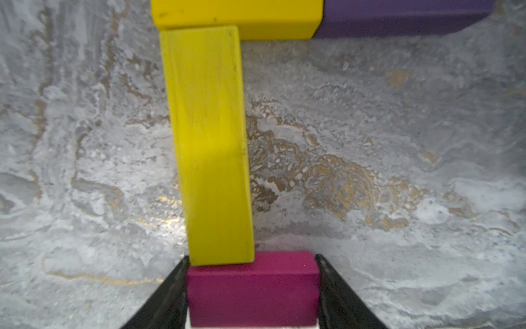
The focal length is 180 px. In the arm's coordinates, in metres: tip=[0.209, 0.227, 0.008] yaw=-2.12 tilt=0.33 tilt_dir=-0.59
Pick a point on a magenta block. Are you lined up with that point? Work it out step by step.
Magenta block: at (252, 287)
Going straight down, the gripper lands at: (256, 266)
Offset right in the picture: about -0.002 m
Offset up in the picture: about 0.000 m
Picture right, in the arm's axes = (cos(yaw), sin(yaw)) = (cos(-2.12), sin(-2.12)) = (-0.522, -0.853)
Picture up, in the arm's axes = (-sin(yaw), cos(yaw)) = (0.853, -0.522)
Move = offset right * picture right + offset up * picture up = -0.002 * (-0.522, -0.853) + 0.000 * (0.853, -0.522) = (0.001, 0.002) m
Goal = tip + move = (0.209, 0.227) + (0.001, 0.002) = (0.210, 0.229) m
Distance to move = sqrt(0.001^2 + 0.002^2) = 0.002 m
Lined up (within 0.02 m)? 0.002 < 0.02, so yes
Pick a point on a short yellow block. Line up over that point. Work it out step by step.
Short yellow block: at (236, 17)
Going straight down, the gripper lands at: (256, 266)
Offset right in the picture: about -0.008 m
Offset up in the picture: about 0.102 m
Picture right, in the arm's axes = (cos(yaw), sin(yaw)) = (cos(-2.12), sin(-2.12)) = (-0.522, -0.853)
Picture up, in the arm's axes = (-sin(yaw), cos(yaw)) = (0.853, -0.522)
Move = offset right * picture right + offset up * picture up = -0.008 * (-0.522, -0.853) + 0.102 * (0.853, -0.522) = (0.091, -0.046) m
Goal = tip + move = (0.209, 0.227) + (0.091, -0.046) = (0.300, 0.181) m
Distance to move = sqrt(0.091^2 + (-0.046)^2) = 0.102 m
Lined up before moving (within 0.02 m)? 0.102 >= 0.02, so no
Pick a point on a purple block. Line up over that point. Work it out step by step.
Purple block: at (399, 17)
Going straight down, the gripper lands at: (256, 266)
Offset right in the picture: about 0.051 m
Offset up in the picture: about 0.103 m
Picture right, in the arm's axes = (cos(yaw), sin(yaw)) = (cos(-2.12), sin(-2.12)) = (-0.522, -0.853)
Picture up, in the arm's axes = (-sin(yaw), cos(yaw)) = (0.853, -0.522)
Move = offset right * picture right + offset up * picture up = 0.051 * (-0.522, -0.853) + 0.103 * (0.853, -0.522) = (0.061, -0.097) m
Goal = tip + move = (0.209, 0.227) + (0.061, -0.097) = (0.270, 0.130) m
Distance to move = sqrt(0.061^2 + (-0.097)^2) = 0.115 m
Lined up before moving (within 0.02 m)? 0.115 >= 0.02, so no
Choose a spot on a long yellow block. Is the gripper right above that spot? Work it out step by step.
Long yellow block: at (210, 143)
Going straight down, the gripper lands at: (256, 266)
Offset right in the picture: about -0.019 m
Offset up in the picture: about 0.060 m
Picture right, in the arm's axes = (cos(yaw), sin(yaw)) = (cos(-2.12), sin(-2.12)) = (-0.522, -0.853)
Picture up, in the arm's axes = (-sin(yaw), cos(yaw)) = (0.853, -0.522)
Move = offset right * picture right + offset up * picture up = -0.019 * (-0.522, -0.853) + 0.060 * (0.853, -0.522) = (0.061, -0.015) m
Goal = tip + move = (0.209, 0.227) + (0.061, -0.015) = (0.270, 0.212) m
Distance to move = sqrt(0.061^2 + (-0.015)^2) = 0.063 m
Lined up (within 0.02 m)? 0.063 >= 0.02, so no
